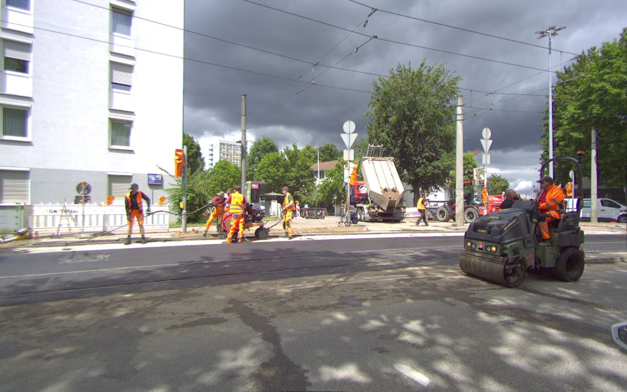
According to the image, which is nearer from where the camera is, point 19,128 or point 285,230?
point 285,230

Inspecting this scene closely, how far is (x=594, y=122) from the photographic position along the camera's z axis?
26.7 meters

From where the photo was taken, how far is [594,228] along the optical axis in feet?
54.3

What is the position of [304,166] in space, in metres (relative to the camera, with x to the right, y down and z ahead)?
(-2.29, -6.03, 63.58)

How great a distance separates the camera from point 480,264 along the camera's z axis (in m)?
5.89

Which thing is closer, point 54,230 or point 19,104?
point 54,230

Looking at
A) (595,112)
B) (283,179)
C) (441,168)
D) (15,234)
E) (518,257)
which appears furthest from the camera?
(283,179)

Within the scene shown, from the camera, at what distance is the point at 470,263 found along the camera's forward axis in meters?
6.06

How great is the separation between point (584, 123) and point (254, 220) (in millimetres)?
29769

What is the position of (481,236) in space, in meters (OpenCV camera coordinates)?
(3.03, 0.66, 5.89)

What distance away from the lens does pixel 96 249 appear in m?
7.80

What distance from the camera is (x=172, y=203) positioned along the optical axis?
1559cm

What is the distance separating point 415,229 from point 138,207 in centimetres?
1097

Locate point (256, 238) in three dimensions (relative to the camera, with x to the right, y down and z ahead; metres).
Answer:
(-2.00, 1.30, 10.87)

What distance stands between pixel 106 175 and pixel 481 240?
17.1 metres

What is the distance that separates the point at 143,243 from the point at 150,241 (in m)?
0.27

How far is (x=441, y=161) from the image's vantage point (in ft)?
129

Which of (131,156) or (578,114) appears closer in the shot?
(131,156)

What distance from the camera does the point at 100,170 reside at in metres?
15.9

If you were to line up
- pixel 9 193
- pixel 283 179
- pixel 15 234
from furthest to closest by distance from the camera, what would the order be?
pixel 283 179, pixel 9 193, pixel 15 234

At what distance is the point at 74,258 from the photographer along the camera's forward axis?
275 inches

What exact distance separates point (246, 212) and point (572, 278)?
903 centimetres

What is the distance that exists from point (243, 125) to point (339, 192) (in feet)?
91.3
